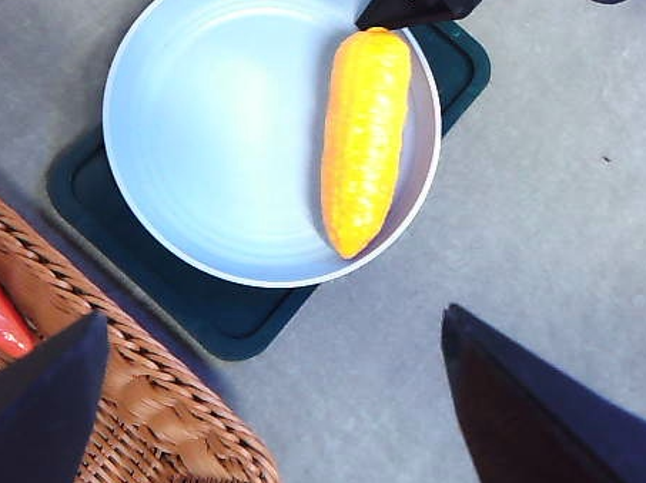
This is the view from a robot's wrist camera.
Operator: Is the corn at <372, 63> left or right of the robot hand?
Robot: right
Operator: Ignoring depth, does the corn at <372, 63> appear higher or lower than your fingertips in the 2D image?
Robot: higher
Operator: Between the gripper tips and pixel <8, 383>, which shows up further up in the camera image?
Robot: the gripper tips
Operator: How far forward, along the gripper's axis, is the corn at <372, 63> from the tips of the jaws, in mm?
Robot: 280
